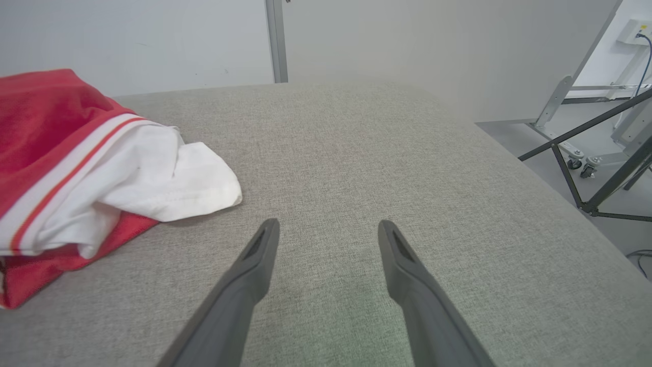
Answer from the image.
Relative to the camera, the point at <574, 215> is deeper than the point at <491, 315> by 6.2 centimetres.
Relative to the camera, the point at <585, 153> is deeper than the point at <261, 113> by 58.2 centimetres.
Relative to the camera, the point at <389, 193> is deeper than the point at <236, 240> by 3.8 centimetres.
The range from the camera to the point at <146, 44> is 48.3 centimetres.
